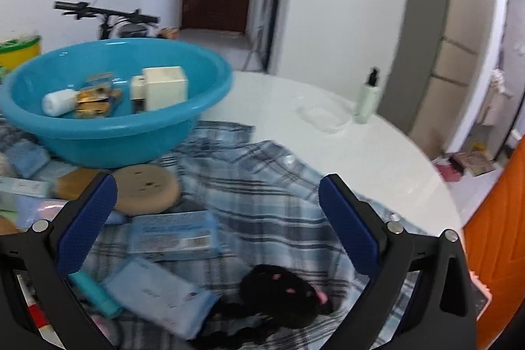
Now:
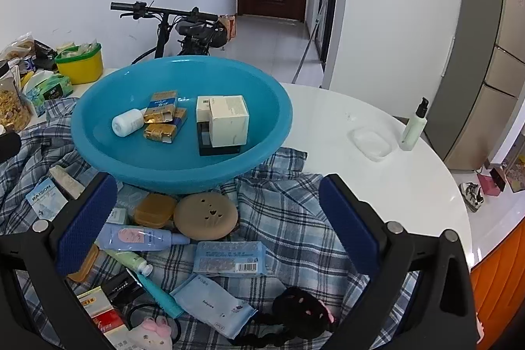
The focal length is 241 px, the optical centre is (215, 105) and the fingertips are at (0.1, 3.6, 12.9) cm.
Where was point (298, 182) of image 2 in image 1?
[246, 150]
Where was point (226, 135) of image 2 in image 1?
[162, 100]
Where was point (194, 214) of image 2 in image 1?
[127, 187]
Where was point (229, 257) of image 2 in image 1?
[173, 232]
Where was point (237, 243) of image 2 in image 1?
[181, 214]
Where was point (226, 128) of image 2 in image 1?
[163, 94]
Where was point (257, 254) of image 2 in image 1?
[207, 225]
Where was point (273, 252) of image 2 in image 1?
[228, 226]
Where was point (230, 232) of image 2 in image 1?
[172, 206]
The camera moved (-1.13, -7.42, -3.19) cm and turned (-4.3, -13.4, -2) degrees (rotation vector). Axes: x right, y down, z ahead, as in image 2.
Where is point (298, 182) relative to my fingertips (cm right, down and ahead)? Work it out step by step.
Same point in image 1: (246, 150)
Lens distortion: too large to triangulate
Depth ≈ 32.1 cm
Right of the camera ≈ 12.0 cm
Down from the camera ≈ 11.2 cm
Offset = (right, down, depth) − fingertips = (12.0, 11.2, 32.1) − (0.1, 3.6, 12.9) = (11.9, 7.6, 19.2) cm
If I closed now, would that point be between the fingertips? no
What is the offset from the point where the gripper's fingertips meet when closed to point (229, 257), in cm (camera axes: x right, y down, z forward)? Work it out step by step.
Same point in image 1: (173, 232)
Lens distortion: too large to triangulate
Depth ≈ 22.8 cm
Right of the camera ≈ 1.5 cm
Down from the camera ≈ 16.9 cm
Offset = (right, down, depth) − fingertips = (1.5, 16.9, 22.8) − (0.1, 3.6, 12.9) = (1.4, 13.3, 9.9) cm
If I closed now, would that point be between the fingertips? no
